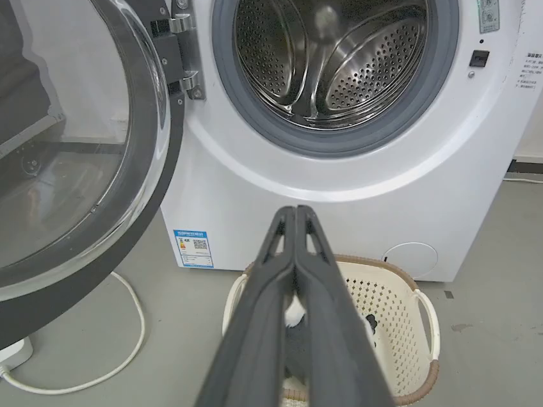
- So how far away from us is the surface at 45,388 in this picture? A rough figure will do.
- About 56 centimetres.
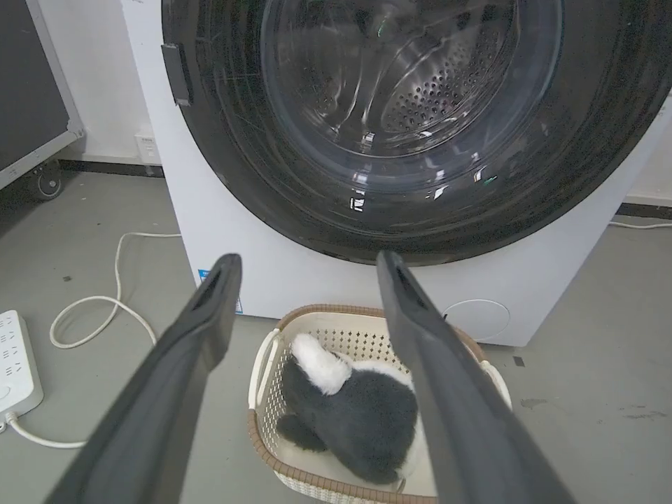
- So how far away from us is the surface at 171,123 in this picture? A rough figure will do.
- About 41 centimetres.
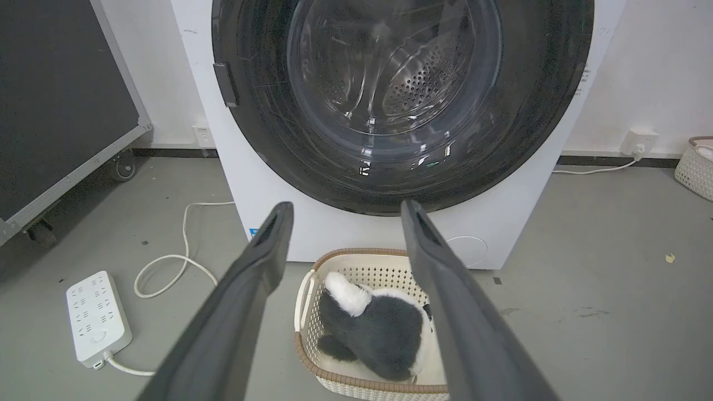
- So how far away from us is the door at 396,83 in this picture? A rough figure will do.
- About 45 centimetres.
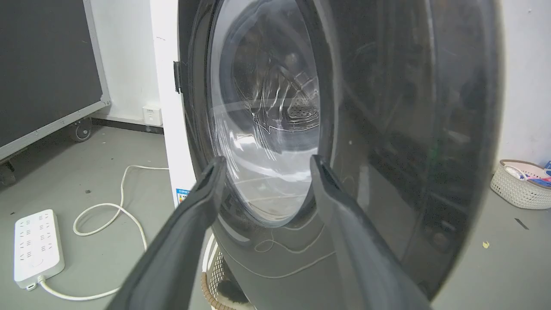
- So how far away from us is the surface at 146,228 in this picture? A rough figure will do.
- About 65 centimetres.
